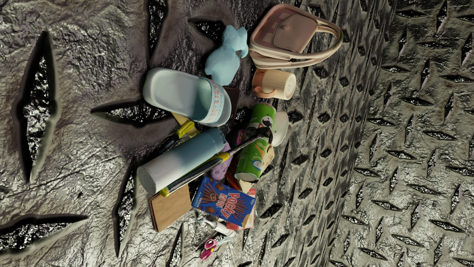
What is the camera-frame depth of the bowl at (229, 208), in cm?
98.4
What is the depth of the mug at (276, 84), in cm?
99.3
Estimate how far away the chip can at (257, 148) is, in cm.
97.8
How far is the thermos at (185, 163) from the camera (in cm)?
75.1
